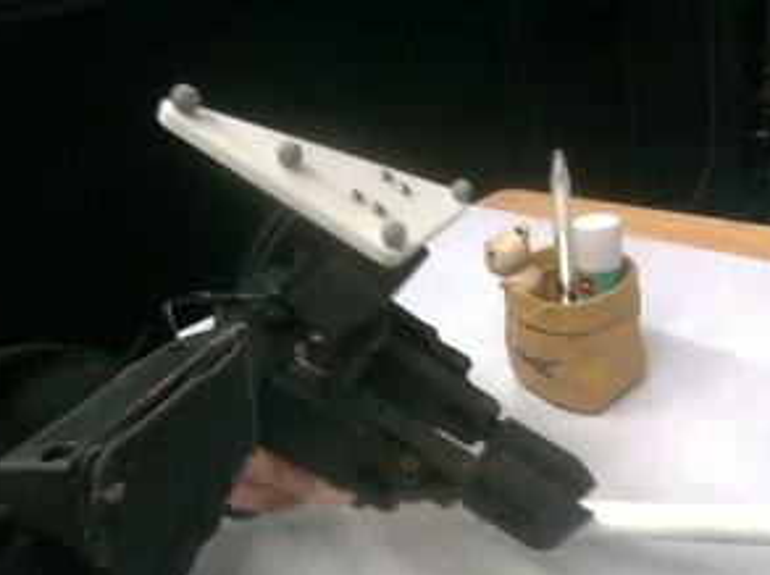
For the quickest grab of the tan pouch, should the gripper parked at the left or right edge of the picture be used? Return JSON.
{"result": "right"}
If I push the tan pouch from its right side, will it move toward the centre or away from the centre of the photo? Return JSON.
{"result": "toward the centre"}
